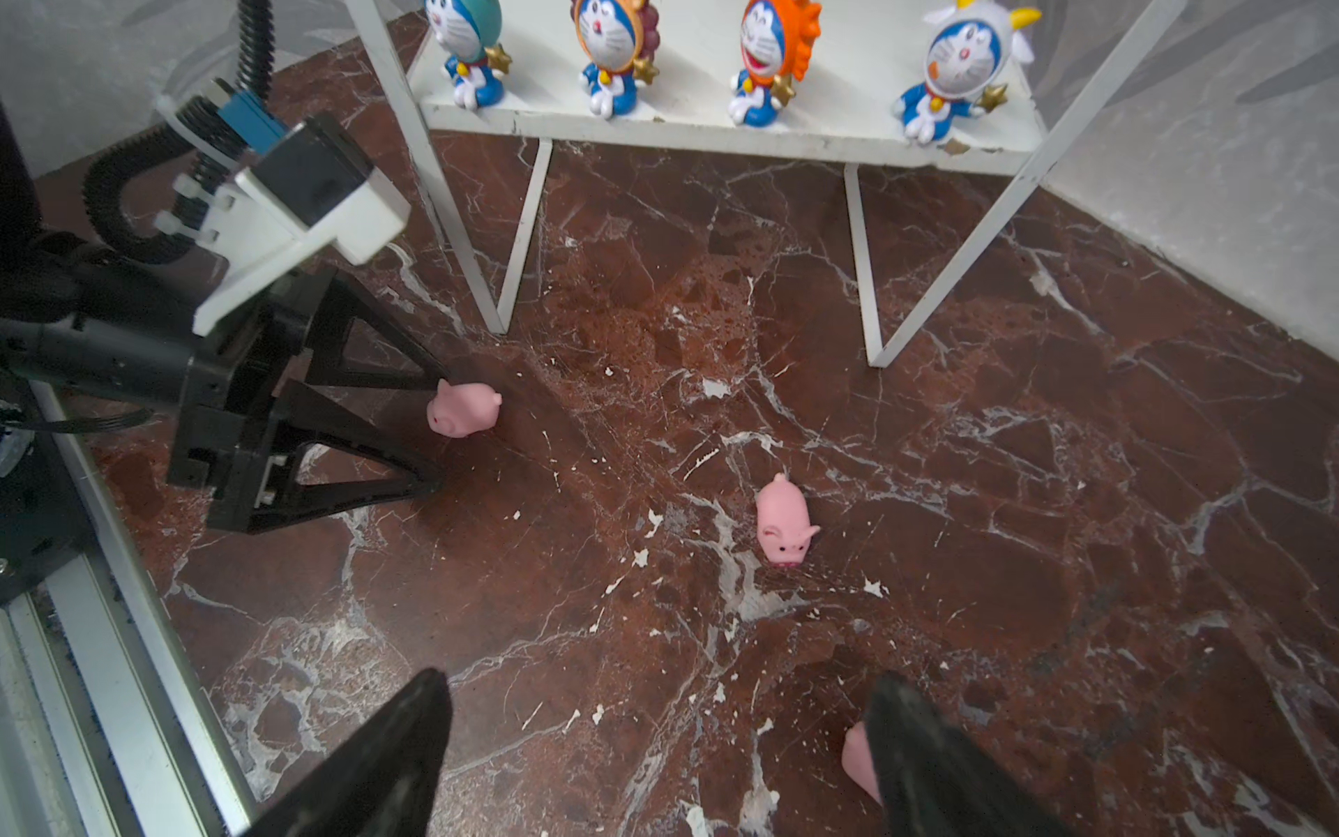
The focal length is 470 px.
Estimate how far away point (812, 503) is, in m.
0.309
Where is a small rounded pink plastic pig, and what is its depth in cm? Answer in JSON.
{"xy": [783, 513], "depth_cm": 28.1}
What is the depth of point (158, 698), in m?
0.257
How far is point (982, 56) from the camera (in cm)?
17.5
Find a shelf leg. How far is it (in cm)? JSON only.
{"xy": [1151, 27], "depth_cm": 16.3}
